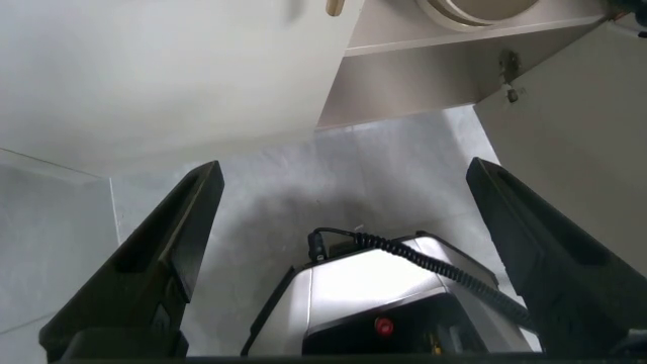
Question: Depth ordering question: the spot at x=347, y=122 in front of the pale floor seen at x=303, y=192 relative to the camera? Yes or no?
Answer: yes

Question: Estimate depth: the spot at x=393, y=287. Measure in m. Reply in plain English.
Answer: Relative to the camera, the spot at x=393, y=287 sits at a depth of 0.515 m.

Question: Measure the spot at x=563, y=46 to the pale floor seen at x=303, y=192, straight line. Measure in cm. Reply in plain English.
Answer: The Euclidean distance from the spot at x=563, y=46 to the pale floor seen at x=303, y=192 measures 52.7 cm.

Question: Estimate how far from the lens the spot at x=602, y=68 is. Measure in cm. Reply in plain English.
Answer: The z-distance from the camera to the spot at x=602, y=68 is 43.2 cm.

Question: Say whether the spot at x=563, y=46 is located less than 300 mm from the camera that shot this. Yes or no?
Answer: no

